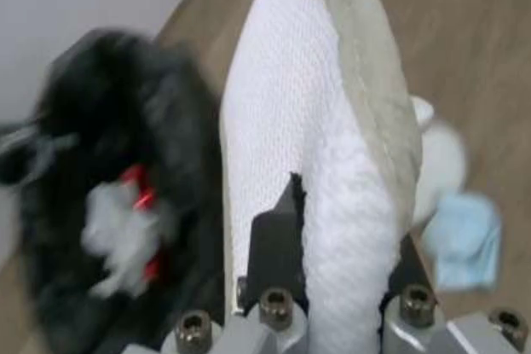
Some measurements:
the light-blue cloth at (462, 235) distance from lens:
58 cm.
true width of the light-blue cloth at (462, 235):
11 cm.
